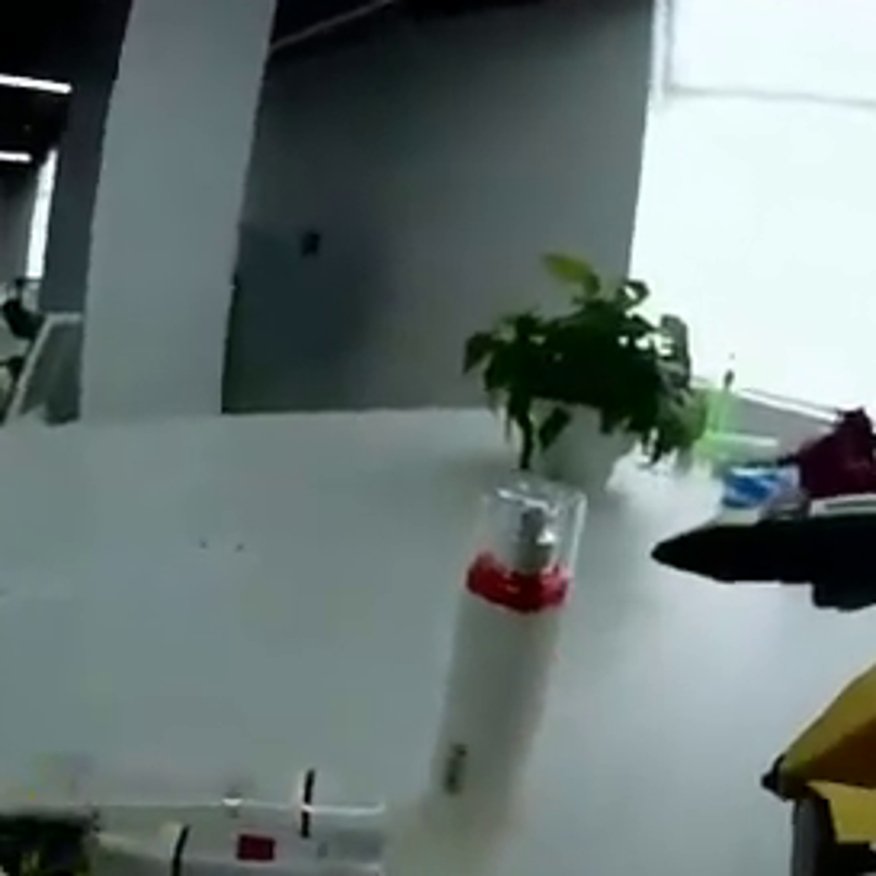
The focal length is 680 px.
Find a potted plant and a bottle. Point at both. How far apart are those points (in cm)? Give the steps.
Potted plant: pixel (592, 386), depth: about 95.2 cm
Bottle: pixel (515, 588), depth: about 27.8 cm
Gap in the image plane: about 30.7 cm
Depth gap = 95.2 - 27.8 = 67.4 cm
Total distance = sqrt(gap in the image plane^2 + depth gap^2) = sqrt(30.7^2 + 67.4^2) = 74.1 cm
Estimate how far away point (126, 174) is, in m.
2.424
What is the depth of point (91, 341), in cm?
254.6
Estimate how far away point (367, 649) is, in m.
0.467
